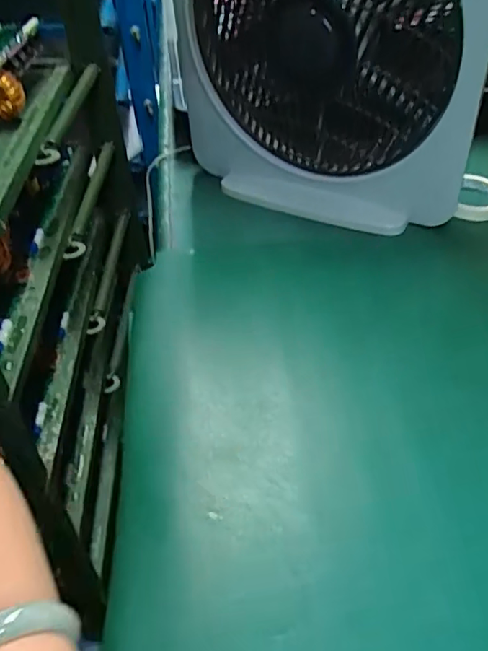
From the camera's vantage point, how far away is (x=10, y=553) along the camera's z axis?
370 millimetres

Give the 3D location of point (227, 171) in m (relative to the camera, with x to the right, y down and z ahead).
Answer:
(-0.019, -0.214, 0.769)

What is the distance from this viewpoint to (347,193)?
26.98 inches

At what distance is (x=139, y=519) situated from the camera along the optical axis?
1.362 ft

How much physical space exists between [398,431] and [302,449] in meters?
0.082

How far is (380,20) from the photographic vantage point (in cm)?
54.2

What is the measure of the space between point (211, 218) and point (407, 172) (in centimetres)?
25.3

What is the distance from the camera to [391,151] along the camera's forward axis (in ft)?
2.069

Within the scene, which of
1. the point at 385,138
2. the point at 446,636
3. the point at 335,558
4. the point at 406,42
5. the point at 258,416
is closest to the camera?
the point at 446,636

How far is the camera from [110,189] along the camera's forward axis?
95.4cm

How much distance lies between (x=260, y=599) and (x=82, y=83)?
706 mm

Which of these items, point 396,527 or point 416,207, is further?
point 416,207

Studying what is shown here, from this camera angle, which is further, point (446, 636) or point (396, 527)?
point (396, 527)

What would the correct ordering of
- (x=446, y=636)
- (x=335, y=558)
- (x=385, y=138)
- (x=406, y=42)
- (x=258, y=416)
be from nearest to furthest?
1. (x=446, y=636)
2. (x=335, y=558)
3. (x=258, y=416)
4. (x=406, y=42)
5. (x=385, y=138)

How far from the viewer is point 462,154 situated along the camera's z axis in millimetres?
605

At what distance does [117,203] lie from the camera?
0.972 metres

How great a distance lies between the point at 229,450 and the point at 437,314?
25.3 cm

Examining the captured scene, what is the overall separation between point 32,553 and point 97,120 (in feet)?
2.185

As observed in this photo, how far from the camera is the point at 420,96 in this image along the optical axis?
56.7cm

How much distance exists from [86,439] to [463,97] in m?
0.635

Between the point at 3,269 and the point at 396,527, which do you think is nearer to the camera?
the point at 396,527

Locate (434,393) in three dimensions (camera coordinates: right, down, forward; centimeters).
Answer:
(17.0, 6.0, 47.5)

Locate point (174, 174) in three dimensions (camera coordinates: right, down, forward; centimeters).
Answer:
(-9.2, -21.1, 78.3)
